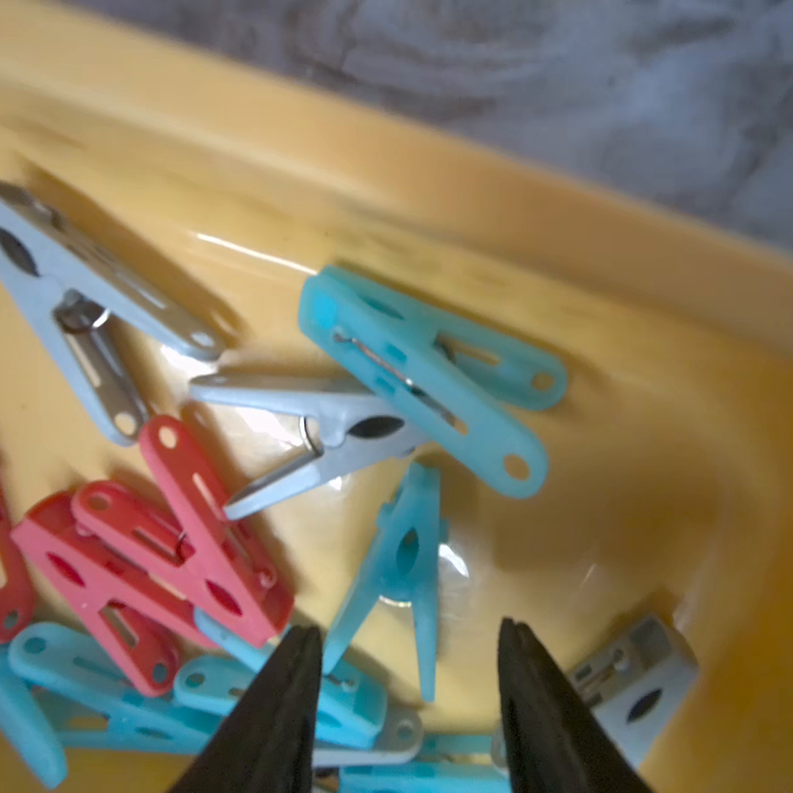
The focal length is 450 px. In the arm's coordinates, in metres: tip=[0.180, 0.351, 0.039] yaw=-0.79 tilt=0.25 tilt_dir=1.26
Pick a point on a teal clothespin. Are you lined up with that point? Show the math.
Teal clothespin: pixel (401, 563)
Spot straight below the gripper: (419, 610)
Gap right in the image ≈ -0.004 m
Gap up in the image ≈ 0.013 m
Image right, in the arm's axes = (cos(yaw), sin(yaw)) = (cos(-0.79), sin(-0.79)) = (0.704, -0.710)
Image up, in the arm's axes = (-sin(yaw), cos(yaw)) = (0.710, 0.704)
Move = gap right × image right + gap up × image up = -0.004 × (0.704, -0.710) + 0.013 × (0.710, 0.704) = (0.006, 0.012) m
New position = tip + move = (0.180, 0.351) + (0.006, 0.012) = (0.186, 0.363) m
Length of the move = √(0.006² + 0.012²) = 0.013 m
Lined up (within 0.02 m)? 0.013 < 0.02, so yes
